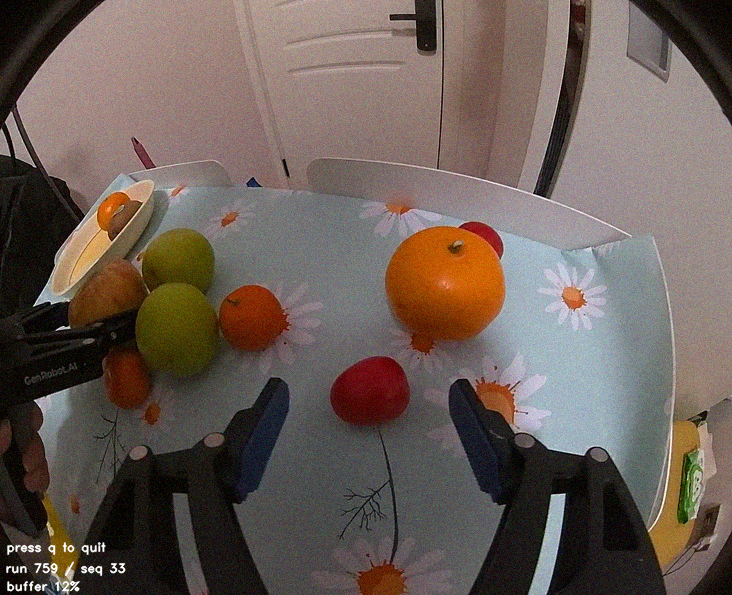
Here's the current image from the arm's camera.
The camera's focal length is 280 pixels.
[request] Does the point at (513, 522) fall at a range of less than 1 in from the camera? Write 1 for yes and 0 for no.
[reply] 0
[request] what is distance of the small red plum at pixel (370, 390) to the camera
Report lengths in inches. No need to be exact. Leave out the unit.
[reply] 4
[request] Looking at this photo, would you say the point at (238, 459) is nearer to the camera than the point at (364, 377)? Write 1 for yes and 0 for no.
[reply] 1
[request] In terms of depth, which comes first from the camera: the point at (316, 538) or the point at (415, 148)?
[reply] point at (316, 538)
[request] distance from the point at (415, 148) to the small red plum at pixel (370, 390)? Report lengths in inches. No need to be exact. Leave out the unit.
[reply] 43
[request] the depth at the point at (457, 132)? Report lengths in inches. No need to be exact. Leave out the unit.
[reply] 33
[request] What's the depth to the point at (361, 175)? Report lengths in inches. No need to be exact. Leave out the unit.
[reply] 8
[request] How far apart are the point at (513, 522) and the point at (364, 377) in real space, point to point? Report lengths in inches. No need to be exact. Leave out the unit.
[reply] 3
